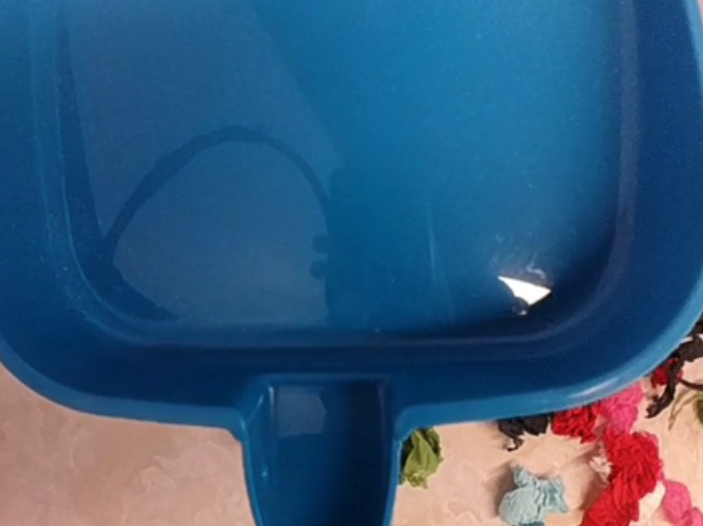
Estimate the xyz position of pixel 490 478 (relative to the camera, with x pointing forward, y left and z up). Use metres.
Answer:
(0.334, -0.089, -0.135)

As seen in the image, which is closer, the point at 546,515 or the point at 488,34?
the point at 488,34

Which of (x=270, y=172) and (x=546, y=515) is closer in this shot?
(x=270, y=172)

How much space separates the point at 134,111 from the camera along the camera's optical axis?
3.60 inches

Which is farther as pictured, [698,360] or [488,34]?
[698,360]

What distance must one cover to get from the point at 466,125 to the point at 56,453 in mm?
294

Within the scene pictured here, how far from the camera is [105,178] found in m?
0.091

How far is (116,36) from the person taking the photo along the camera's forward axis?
0.091m

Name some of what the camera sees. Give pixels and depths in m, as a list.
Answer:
- blue plastic dustpan [341, 164]: 0.091 m

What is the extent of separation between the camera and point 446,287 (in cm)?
9.0

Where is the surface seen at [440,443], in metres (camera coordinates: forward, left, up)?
(0.337, -0.056, -0.111)

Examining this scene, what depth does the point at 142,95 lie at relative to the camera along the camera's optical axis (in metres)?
0.092

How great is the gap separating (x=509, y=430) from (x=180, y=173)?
0.315 metres

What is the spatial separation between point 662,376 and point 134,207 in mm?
434

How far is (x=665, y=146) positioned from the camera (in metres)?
0.078

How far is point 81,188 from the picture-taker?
0.299ft

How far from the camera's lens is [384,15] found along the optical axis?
0.092 m
